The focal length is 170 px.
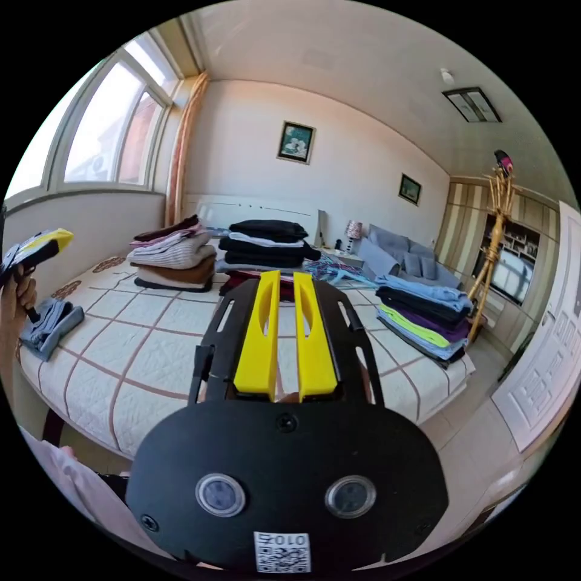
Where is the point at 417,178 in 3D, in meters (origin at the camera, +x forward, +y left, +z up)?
(2.256, -2.456, 2.289)

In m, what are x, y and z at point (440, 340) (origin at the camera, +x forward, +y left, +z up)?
(0.454, -0.532, -0.158)

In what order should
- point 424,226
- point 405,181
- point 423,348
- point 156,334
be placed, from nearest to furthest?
point 156,334 < point 423,348 < point 405,181 < point 424,226

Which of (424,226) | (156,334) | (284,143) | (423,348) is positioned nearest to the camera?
(156,334)

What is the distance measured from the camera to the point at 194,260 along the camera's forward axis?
0.63 metres

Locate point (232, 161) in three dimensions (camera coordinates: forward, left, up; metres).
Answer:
(1.772, 0.791, 1.807)

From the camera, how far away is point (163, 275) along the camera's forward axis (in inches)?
23.65

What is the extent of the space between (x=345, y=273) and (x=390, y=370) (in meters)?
0.78

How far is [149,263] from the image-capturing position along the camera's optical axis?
558 millimetres

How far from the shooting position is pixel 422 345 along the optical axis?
52.4cm

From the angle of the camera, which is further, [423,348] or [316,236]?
[316,236]

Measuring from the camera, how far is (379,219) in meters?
2.54

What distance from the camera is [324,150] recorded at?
75.34 inches

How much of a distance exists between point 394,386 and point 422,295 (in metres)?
0.37

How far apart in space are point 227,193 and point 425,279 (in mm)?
3457

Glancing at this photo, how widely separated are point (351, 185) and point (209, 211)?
2.14 metres

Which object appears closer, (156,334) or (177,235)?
(156,334)

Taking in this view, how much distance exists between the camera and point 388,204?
2.44 metres

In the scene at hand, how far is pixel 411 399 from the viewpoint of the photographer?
0.35 metres

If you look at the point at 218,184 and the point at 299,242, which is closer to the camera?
the point at 299,242

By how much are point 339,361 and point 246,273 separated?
2.103 feet

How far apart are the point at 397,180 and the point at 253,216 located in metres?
2.61

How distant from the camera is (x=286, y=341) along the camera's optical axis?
49.4 cm
